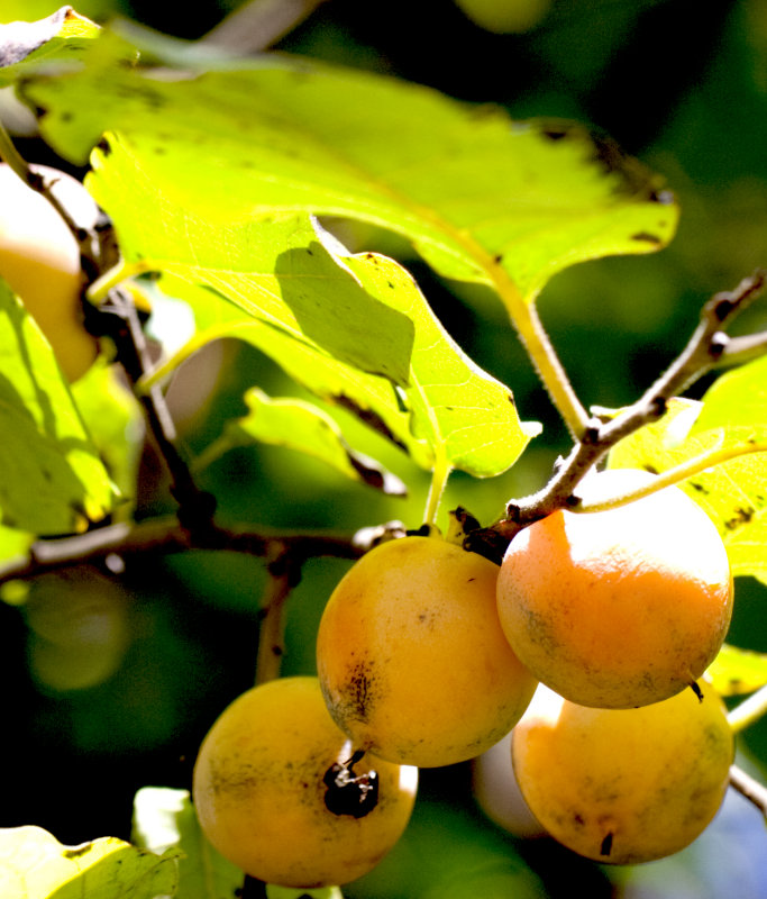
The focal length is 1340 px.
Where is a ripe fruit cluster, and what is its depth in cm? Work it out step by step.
Pixel: (482, 682)
Opposite edges: (199, 795), (729, 610)
Size in pixels = sqrt((729 - 199)^2 + (795 - 610)^2) = 561 px
True size: about 8.5 cm
Distance = focal length * true size / size in pixels = 1340 * 8.5 / 561 = 20.3 cm
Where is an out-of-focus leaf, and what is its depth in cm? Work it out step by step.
Pixel: (366, 160)
Opposite edges: (25, 88), (672, 227)
Size in pixels = sqrt((672 - 25)^2 + (227 - 88)^2) = 662 px
True size: about 8.5 cm
Distance = focal length * true size / size in pixels = 1340 * 8.5 / 662 = 17.2 cm
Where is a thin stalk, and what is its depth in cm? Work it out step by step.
Pixel: (540, 352)
Opposite edges: (493, 262), (583, 433)
Size in pixels = sqrt((583 - 493)^2 + (433 - 262)^2) = 193 px
True size: about 2.7 cm
Distance = focal length * true size / size in pixels = 1340 * 2.7 / 193 = 18.7 cm
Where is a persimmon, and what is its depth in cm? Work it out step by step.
Pixel: (619, 597)
Opposite edges: (511, 644), (724, 550)
Size in pixels = sqrt((724 - 511)^2 + (644 - 550)^2) = 233 px
True size: about 3.3 cm
Distance = focal length * true size / size in pixels = 1340 * 3.3 / 233 = 19.0 cm
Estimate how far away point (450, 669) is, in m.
0.195
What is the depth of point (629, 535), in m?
0.188
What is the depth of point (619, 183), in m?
0.169
